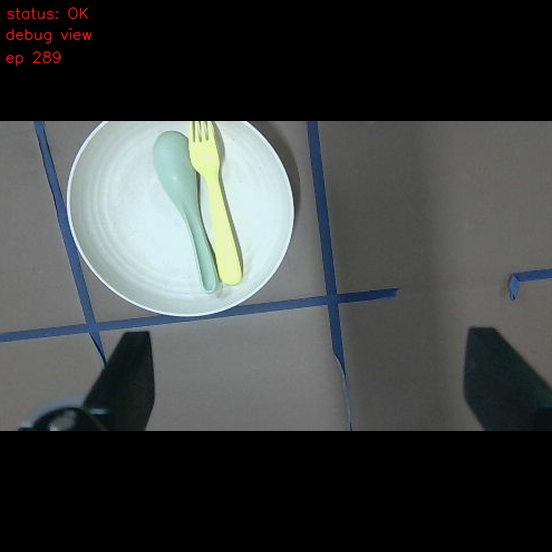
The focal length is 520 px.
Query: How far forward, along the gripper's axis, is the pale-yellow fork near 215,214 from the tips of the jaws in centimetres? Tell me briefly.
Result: 30.6cm in the pointing direction.
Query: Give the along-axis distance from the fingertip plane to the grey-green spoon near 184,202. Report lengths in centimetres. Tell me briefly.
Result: It's 30.4cm.
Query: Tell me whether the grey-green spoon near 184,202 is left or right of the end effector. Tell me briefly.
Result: Hmm, left.
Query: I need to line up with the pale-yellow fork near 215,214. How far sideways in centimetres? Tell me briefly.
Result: I'd say 6.7cm left.
